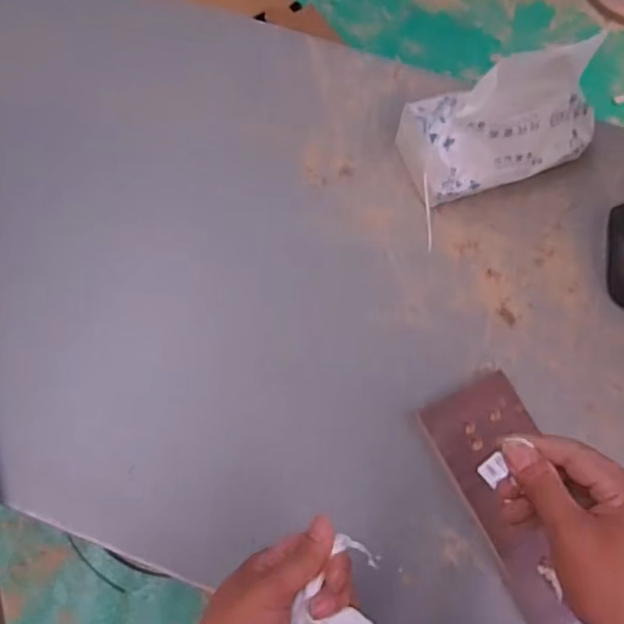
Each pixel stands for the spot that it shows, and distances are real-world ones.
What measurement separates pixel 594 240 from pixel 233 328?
377 mm

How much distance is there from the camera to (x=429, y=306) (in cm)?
64.9

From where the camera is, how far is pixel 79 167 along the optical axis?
710 mm

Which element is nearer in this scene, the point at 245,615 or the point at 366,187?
the point at 245,615

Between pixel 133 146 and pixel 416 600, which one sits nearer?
pixel 416 600

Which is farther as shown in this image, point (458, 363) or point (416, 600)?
point (458, 363)

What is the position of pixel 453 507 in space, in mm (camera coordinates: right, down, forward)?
(126, 177, 580)

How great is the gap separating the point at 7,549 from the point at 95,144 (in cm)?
105.8

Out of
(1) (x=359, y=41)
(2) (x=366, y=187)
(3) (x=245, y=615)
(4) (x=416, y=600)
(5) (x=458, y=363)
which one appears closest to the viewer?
(3) (x=245, y=615)

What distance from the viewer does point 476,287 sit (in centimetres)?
65.7

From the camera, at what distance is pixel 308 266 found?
67.1 cm

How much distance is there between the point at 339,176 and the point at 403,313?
0.165 metres

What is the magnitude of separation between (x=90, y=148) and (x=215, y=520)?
1.413 feet

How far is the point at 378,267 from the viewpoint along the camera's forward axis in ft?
2.177

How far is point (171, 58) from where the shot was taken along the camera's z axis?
78.3 cm

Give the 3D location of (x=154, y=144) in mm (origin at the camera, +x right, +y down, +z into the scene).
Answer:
(-180, -188, 732)

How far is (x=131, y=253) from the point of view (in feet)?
2.210

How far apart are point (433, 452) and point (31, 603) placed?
1197 mm

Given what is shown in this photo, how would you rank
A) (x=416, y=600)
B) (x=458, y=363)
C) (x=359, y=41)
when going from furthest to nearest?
(x=359, y=41) > (x=458, y=363) > (x=416, y=600)

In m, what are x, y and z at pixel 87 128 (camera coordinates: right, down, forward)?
(-0.258, -0.208, 0.735)

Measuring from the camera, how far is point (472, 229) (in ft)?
2.231

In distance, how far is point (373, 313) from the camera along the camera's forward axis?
651mm

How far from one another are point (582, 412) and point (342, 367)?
22.6cm
